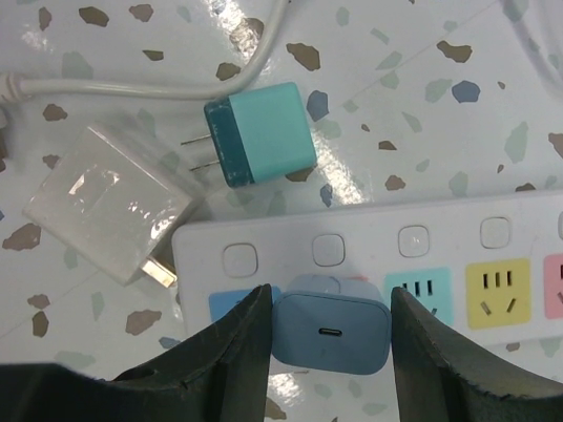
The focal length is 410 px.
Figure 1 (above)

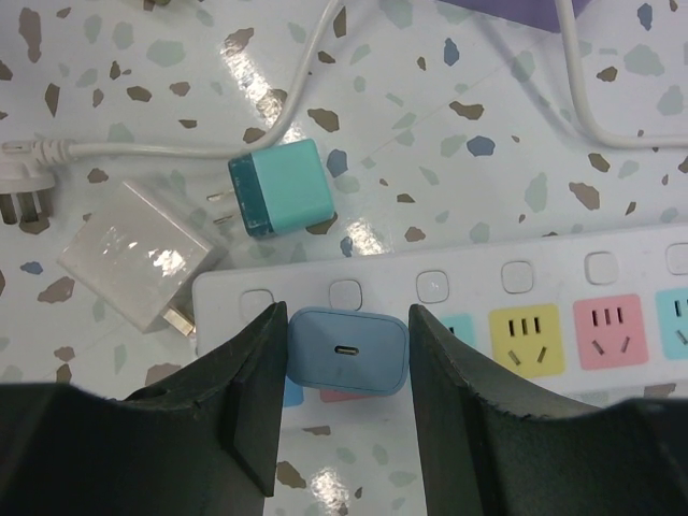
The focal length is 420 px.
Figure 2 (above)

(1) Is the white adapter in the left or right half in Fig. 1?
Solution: Left.
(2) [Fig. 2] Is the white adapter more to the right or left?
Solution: Left.
